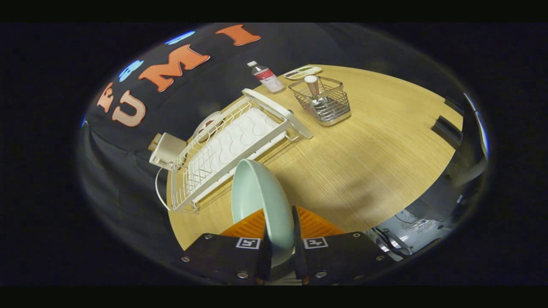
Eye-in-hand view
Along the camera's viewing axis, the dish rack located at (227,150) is 40.7 centimeters out.
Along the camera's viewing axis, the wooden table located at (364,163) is 18.5 centimeters out.
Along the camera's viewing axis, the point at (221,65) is 54.3 centimeters out.
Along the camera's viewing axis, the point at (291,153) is 27.3 centimeters out.
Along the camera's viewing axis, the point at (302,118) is 31.4 centimeters out.
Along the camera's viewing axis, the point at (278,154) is 29.0 centimeters out.
